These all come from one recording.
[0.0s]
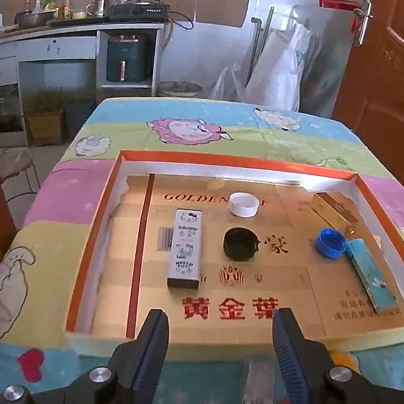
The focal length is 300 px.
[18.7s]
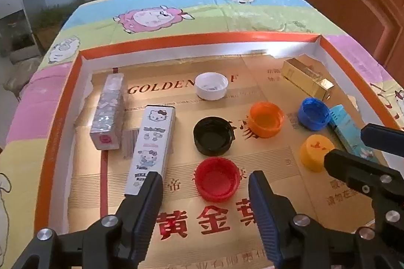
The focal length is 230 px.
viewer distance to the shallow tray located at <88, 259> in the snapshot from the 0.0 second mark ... 8.4 in
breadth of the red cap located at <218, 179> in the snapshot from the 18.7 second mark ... 1.2 in
